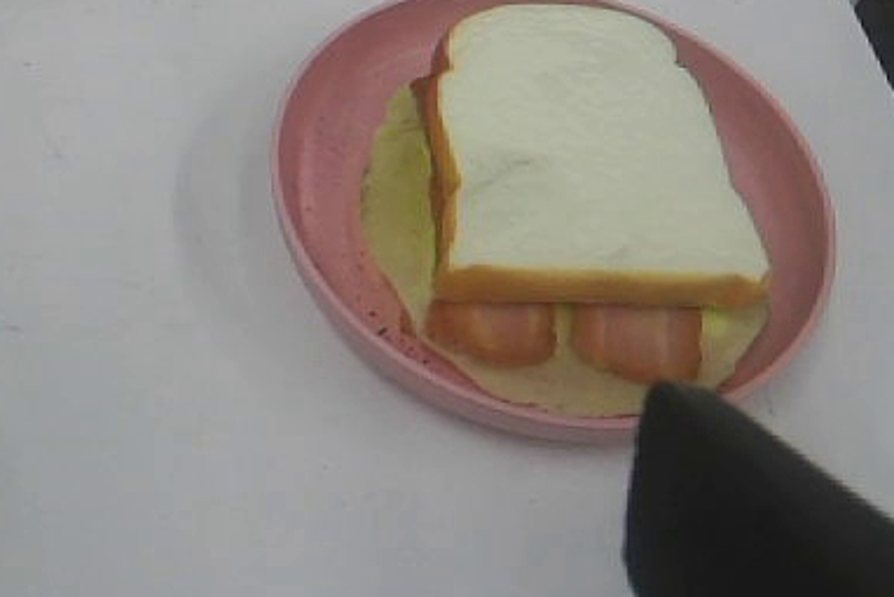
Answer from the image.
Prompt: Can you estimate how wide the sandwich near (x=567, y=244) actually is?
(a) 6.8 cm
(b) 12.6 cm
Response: b

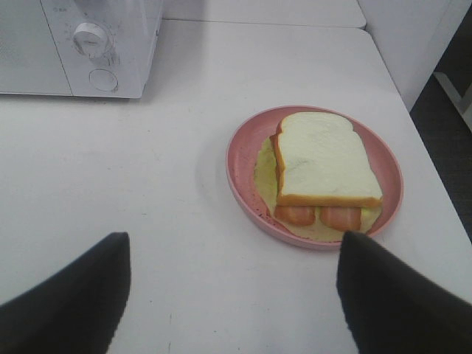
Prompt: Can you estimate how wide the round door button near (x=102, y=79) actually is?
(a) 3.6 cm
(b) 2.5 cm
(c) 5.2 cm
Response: a

